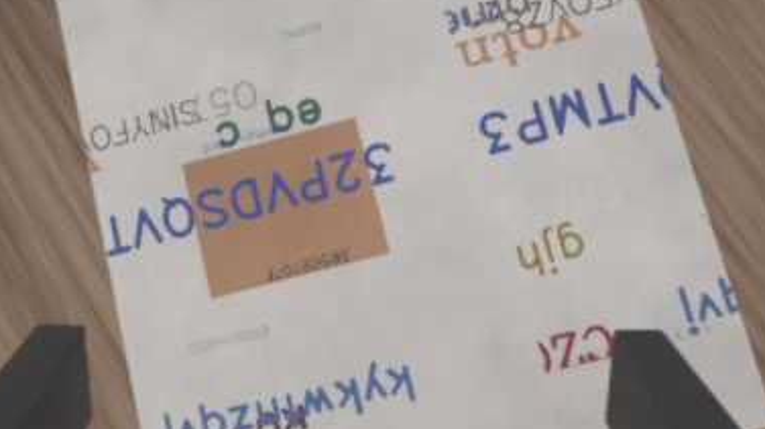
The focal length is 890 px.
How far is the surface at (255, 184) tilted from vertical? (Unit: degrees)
90
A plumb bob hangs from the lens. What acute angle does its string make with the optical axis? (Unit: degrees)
7
